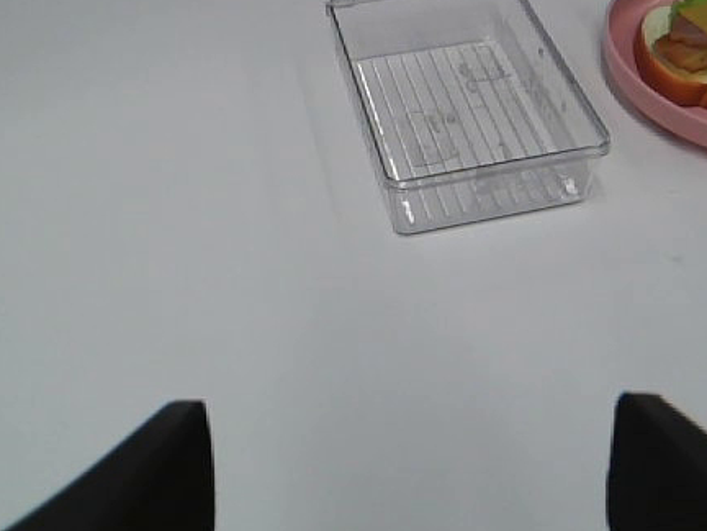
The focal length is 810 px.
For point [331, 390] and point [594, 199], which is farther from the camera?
Point [594, 199].

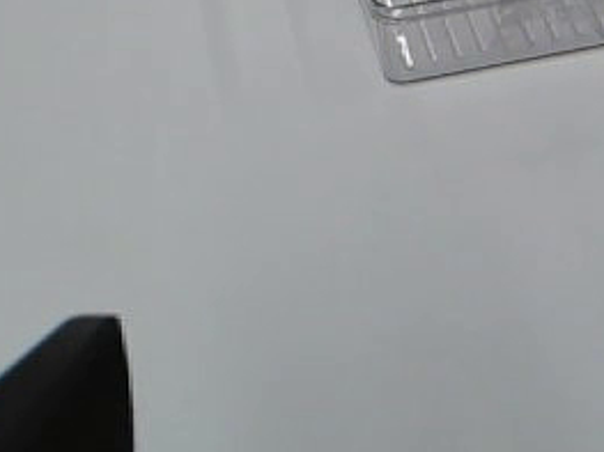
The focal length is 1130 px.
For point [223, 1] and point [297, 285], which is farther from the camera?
Point [223, 1].

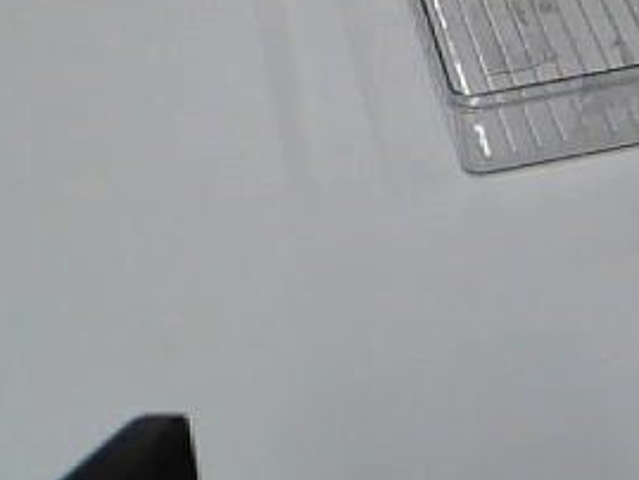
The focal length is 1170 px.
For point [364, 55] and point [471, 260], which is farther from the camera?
Point [364, 55].

